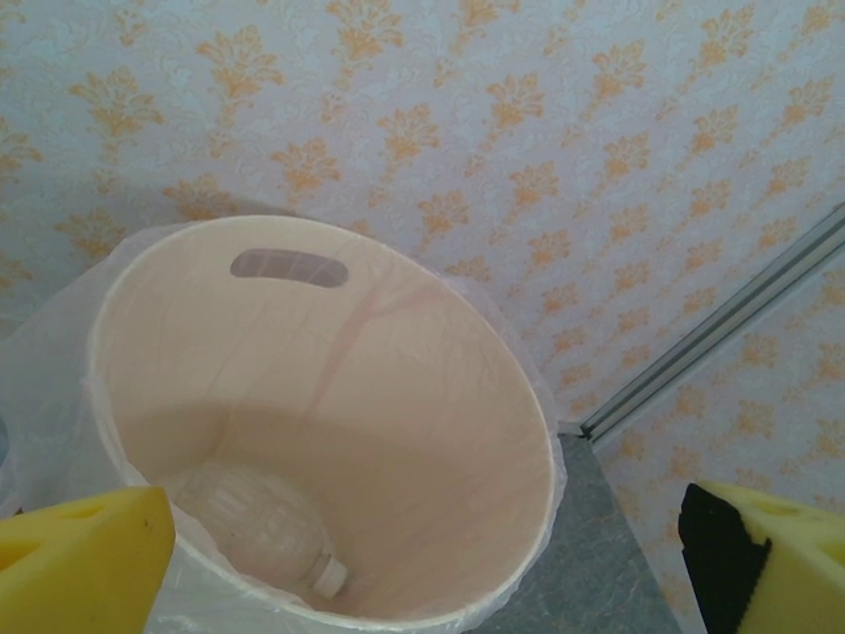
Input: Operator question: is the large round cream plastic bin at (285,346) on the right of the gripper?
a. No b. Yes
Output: a. No
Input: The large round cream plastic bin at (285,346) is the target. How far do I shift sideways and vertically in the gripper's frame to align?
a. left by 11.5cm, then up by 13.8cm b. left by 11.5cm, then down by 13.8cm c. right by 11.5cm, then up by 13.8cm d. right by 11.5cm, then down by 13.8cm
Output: b. left by 11.5cm, then down by 13.8cm
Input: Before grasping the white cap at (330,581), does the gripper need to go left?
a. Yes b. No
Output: a. Yes
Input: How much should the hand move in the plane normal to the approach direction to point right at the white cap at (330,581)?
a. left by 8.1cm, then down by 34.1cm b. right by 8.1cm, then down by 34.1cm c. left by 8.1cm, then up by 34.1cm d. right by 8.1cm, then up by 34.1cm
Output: a. left by 8.1cm, then down by 34.1cm
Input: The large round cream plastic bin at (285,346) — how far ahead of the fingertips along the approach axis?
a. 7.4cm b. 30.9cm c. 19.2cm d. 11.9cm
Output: b. 30.9cm
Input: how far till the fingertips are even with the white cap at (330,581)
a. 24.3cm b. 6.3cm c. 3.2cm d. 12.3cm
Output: a. 24.3cm
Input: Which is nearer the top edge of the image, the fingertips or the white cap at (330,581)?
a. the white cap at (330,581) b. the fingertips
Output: b. the fingertips
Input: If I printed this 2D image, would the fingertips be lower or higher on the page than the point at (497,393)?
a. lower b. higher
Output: a. lower
